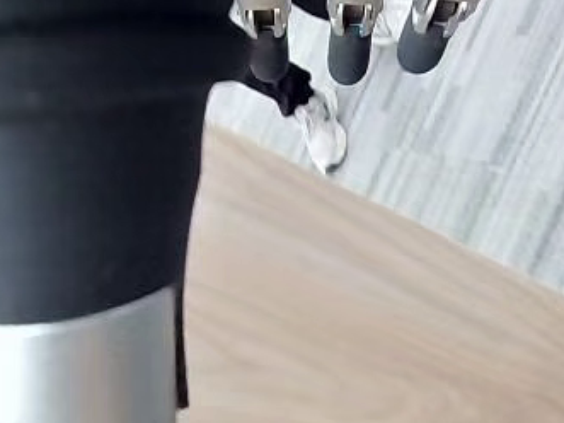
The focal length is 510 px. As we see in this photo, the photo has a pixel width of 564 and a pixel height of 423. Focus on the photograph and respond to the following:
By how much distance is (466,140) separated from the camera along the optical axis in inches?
38.70

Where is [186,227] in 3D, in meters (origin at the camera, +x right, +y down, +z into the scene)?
(-0.013, 0.002, 0.070)

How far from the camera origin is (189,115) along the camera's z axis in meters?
0.061

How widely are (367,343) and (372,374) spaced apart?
24mm

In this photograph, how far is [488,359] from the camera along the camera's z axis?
17.86 inches

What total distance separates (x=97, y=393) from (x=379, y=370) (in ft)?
1.183

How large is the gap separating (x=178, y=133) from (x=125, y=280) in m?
0.019

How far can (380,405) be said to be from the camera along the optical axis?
0.395m

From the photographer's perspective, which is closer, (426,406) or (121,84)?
(121,84)

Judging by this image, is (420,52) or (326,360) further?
(326,360)

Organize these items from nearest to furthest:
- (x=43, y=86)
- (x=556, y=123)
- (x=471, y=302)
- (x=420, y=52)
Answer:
1. (x=43, y=86)
2. (x=420, y=52)
3. (x=471, y=302)
4. (x=556, y=123)

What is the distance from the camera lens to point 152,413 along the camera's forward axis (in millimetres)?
69

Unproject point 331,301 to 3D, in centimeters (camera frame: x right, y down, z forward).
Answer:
(3.5, 6.5, 37.4)

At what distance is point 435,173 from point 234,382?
0.784 m

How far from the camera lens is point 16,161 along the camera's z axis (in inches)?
2.06

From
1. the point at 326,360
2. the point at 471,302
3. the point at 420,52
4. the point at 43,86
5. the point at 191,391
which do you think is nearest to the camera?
the point at 43,86

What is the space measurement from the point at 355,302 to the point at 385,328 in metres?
0.036

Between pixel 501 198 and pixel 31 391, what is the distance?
91.4 centimetres

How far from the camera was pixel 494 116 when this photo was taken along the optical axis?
0.943 m

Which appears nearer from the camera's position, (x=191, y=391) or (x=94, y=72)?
(x=94, y=72)

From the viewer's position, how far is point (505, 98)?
36.91 inches

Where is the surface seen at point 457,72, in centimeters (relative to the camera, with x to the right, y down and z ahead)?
(36.1, -28.7, 105.7)

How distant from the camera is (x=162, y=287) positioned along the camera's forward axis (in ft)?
0.221
